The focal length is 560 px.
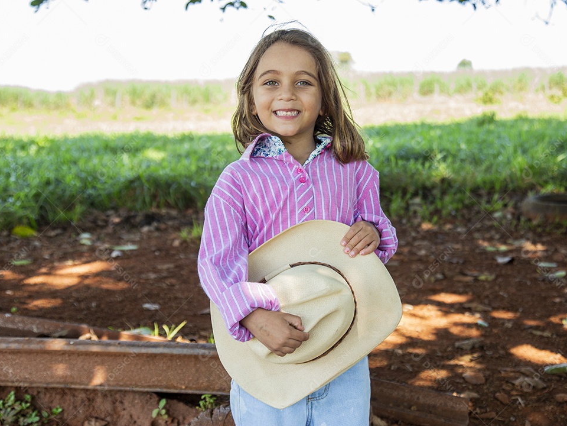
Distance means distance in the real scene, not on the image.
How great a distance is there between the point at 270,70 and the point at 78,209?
393 cm

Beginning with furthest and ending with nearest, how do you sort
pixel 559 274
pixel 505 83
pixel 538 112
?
1. pixel 505 83
2. pixel 538 112
3. pixel 559 274

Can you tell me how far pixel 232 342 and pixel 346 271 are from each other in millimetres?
388

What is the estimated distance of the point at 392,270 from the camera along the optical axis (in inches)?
160

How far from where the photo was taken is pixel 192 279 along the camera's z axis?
382 cm

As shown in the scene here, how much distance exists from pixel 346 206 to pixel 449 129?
8.27m

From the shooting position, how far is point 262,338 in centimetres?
144

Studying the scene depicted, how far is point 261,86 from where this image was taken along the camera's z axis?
1.69m

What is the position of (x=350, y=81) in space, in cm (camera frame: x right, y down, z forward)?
(226, -443, 1880)

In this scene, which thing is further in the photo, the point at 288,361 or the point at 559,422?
the point at 559,422

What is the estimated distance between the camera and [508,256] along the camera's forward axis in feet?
14.0

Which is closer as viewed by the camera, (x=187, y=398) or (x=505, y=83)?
(x=187, y=398)

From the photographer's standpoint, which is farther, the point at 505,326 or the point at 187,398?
the point at 505,326

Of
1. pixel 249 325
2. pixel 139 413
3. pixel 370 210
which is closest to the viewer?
pixel 249 325

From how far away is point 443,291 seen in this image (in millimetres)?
3695

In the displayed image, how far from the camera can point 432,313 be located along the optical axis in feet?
11.0

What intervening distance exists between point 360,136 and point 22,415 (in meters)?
1.83

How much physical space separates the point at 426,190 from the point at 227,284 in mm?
4825

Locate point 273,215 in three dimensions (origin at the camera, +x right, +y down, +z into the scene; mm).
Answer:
(-31, 8, 1645)

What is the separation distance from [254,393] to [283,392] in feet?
0.27

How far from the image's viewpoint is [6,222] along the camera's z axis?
4.80 m

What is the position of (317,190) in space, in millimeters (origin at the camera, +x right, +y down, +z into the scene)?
(103, -67, 1688)

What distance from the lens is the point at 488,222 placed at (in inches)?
202
